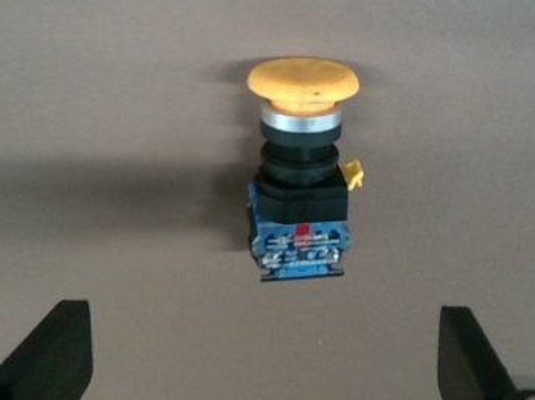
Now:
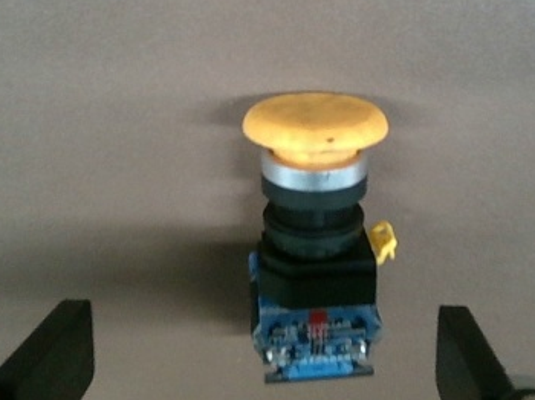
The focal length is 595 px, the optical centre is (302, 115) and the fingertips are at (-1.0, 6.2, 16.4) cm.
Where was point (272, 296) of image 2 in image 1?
[268, 214]
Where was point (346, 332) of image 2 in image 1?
[324, 241]
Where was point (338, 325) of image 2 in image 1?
[318, 237]
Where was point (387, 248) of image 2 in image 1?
[356, 178]
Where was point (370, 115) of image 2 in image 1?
[346, 75]
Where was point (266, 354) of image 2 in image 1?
[262, 260]
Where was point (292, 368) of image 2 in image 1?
[282, 270]
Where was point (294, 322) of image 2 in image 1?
[284, 234]
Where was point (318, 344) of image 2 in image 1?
[303, 251]
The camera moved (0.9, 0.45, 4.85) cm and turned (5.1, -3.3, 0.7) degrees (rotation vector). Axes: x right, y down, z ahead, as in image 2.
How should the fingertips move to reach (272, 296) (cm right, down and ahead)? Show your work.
Match in image 1: (268, 214)
Lens distortion: small
With the camera's turn undone = (268, 214) rotated by (-5.1, 3.3, -0.7) degrees = (304, 269)
Disparity in x = 304 - 272 = 32 px
Pixels from centre = 304 - 302 = 2 px
Depth = (focal length · move right - pixels from centre · move ahead) / disparity = (595 · 0.9 - 2 · 4.85) / 32 = (535.5 - 9.7) / 32 = 525.8 / 32 = 16.4 cm
Right of the camera = (x - centre x) · depth / focal length = (272 - 302) · 16.4 / 595 = -0.8 cm
Down from the camera = (y - centre y) · depth / focal length = (296 - 115) · 16.4 / 595 = 5.0 cm
Offset = (right, down, depth) - fingertips = (-0.8, 5.0, 16.4) - (-1.0, 6.2, 16.4) = (0.2, -1.2, 0.0) cm
Between the fingers? maybe
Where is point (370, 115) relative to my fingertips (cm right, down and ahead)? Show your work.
Match in image 1: (346, 75)
Lens distortion: small, but there's too little parallax to triangulate reliably
Depth by eye ≈ 15.7 cm
Right of the camera = (x - centre x) · depth / focal length = (370 - 302) · 15.7 / 595 = 1.8 cm
Down from the camera = (y - centre y) · depth / focal length = (115 - 115) · 15.7 / 595 = 0.0 cm
Offset = (right, down, depth) - fingertips = (1.8, 0.0, 15.7) - (-1.0, 6.2, 16.4) = (2.8, -6.2, -0.7) cm
Between the fingers? no
